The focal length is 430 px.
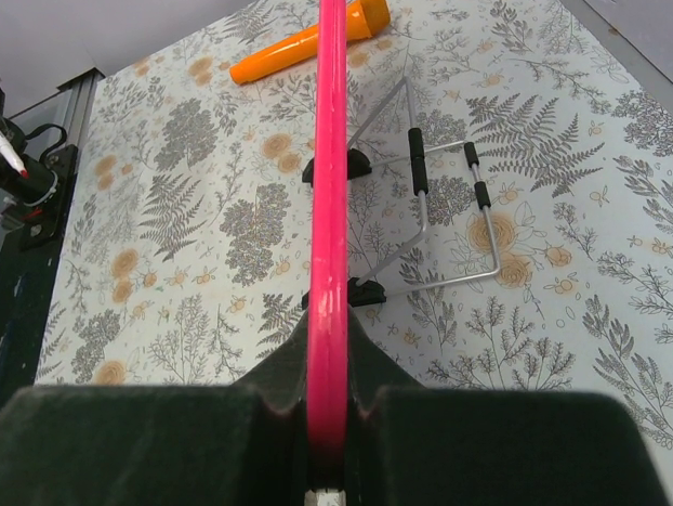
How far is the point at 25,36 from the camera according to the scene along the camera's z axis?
0.752m

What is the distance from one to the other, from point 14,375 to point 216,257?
11.34 inches

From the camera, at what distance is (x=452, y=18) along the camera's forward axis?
21.11 inches

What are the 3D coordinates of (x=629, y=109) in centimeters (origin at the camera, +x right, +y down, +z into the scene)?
(26.8, -13.1, 38.9)

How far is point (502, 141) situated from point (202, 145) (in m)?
0.388

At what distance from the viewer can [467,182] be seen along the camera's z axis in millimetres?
410

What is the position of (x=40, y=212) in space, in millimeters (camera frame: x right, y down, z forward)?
(-449, -61, 637)

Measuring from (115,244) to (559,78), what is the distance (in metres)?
0.554

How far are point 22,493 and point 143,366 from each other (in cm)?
45.4

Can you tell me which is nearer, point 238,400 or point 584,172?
point 238,400

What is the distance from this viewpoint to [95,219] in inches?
23.24

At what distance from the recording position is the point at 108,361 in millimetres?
456

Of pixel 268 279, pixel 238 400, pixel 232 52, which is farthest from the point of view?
pixel 232 52

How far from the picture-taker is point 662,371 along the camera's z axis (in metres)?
0.283

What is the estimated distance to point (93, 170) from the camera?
2.147 feet

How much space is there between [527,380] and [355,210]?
22.4 cm

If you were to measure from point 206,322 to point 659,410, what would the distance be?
382mm

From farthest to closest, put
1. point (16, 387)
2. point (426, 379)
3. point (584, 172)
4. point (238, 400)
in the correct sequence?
point (16, 387) → point (584, 172) → point (426, 379) → point (238, 400)

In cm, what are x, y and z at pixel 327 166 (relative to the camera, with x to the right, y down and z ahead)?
(-0.2, -2.0, 10.0)

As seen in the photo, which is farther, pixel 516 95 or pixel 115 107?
pixel 115 107

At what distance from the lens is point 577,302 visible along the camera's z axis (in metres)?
0.323

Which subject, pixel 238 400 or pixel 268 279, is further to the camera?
pixel 268 279

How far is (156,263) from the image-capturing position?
50.3cm
